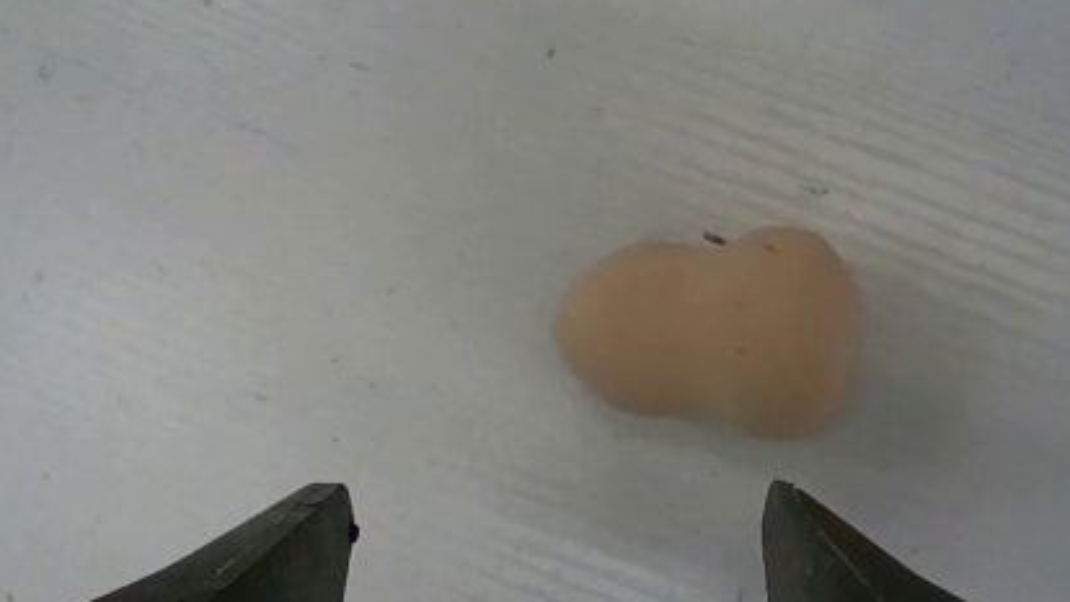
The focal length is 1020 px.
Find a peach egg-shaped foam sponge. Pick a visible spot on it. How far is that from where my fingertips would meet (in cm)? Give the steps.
Where the fingertips would meet: at (554, 508), depth ≈ 14.9 cm
Peach egg-shaped foam sponge: at (737, 334), depth ≈ 16.3 cm
Ahead = object depth - fingertip depth = 16.3 - 14.9 = 1.4 cm
Right of the fingertips ≈ 2.9 cm
Down from the fingertips ≈ -2.6 cm
Straight-line distance = √(ahead² + right² + down²) = √(1.4² + 2.9² + (-2.6)²) = 4.1 cm
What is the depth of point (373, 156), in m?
0.215
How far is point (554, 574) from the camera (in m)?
0.216
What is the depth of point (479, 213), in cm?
21.0
